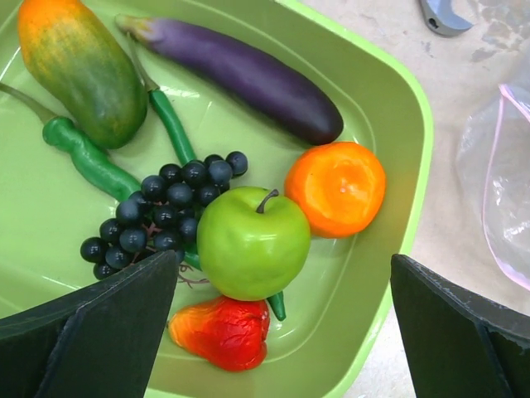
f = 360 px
<question>The fruit at (252,240) closer than 5.2 cm to the fingertips?
A: No
B: Yes</question>
<answer>A</answer>
